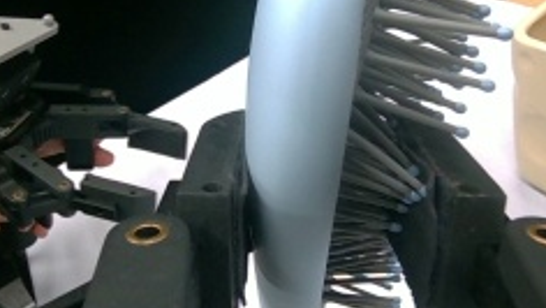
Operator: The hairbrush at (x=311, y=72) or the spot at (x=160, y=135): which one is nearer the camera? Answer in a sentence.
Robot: Between the hairbrush at (x=311, y=72) and the spot at (x=160, y=135), the one more in the foreground is the hairbrush at (x=311, y=72).
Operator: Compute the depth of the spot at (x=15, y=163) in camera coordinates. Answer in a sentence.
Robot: The estimated depth of the spot at (x=15, y=163) from the camera is 271mm.
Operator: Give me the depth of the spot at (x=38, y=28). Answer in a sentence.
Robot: The estimated depth of the spot at (x=38, y=28) from the camera is 284mm.
